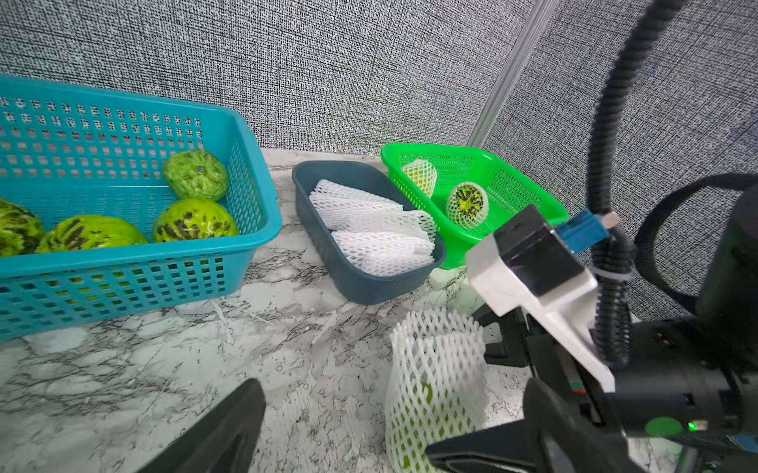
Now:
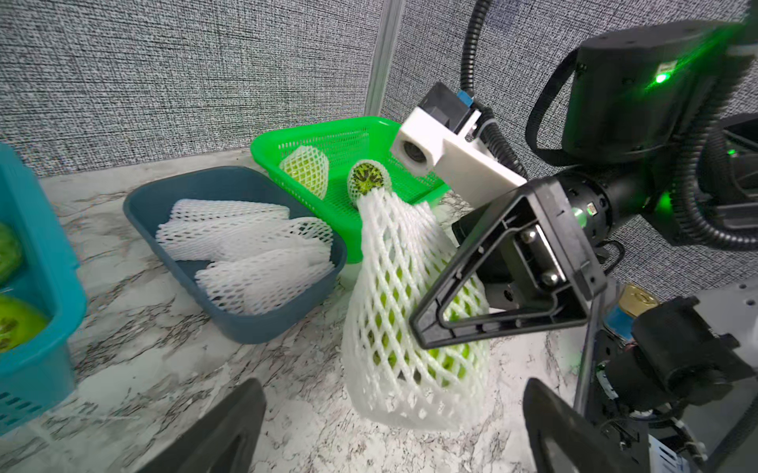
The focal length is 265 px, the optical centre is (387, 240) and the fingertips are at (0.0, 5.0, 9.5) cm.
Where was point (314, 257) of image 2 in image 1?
[420, 248]
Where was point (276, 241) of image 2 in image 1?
[391, 226]
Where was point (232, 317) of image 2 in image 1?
[356, 270]
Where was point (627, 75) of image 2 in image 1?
out of view
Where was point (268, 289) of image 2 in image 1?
[382, 260]
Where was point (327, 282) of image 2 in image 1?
[425, 272]
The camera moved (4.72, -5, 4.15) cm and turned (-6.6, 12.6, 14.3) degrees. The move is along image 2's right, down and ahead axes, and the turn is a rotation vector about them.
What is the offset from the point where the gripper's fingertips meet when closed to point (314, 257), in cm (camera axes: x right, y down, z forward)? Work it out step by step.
In image 1: (420, 248)
Lens distortion: small
With the camera's turn undone = (420, 248) rotated by (6.6, -12.6, -14.3) degrees = (359, 216)
Shift in x = 359 - 314 = 45 px
Pixels from centre = 359 - 387 = -28 px
Depth = (focal length * move right - pixels from centre * move ahead) / shift = (265 * 4.72 - (-28) * 4.15) / 45 = (1250.8 - (-116.2)) / 45 = 1367 / 45 = 30.4 cm
Right of the camera: about -8.3 cm
Down from the camera: about 1.8 cm
Offset = (right, down, depth) - fingertips = (-8.3, 1.8, 30.4) - (0.0, 5.0, 9.5) = (-8.3, -3.2, 20.9) cm
If I closed now, would that point be between the fingertips? no
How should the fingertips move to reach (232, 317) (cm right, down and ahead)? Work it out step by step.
In image 1: (356, 270)
Lens distortion: small
With the camera's turn undone = (356, 270) rotated by (6.6, -12.6, -14.3) degrees = (301, 255)
Shift in x = 301 - 232 = 69 px
Pixels from centre = 301 - 387 = -86 px
Depth = (focal length * move right - pixels from centre * move ahead) / shift = (265 * 4.72 - (-86) * 4.15) / 69 = (1250.8 - (-356.9)) / 69 = 1607.7 / 69 = 23.3 cm
Right of the camera: about -13.7 cm
Down from the camera: about 6.4 cm
Offset = (right, down, depth) - fingertips = (-13.7, 6.4, 23.3) - (0.0, 5.0, 9.5) = (-13.7, 1.4, 13.8) cm
If I closed now, would that point be between the fingertips? no
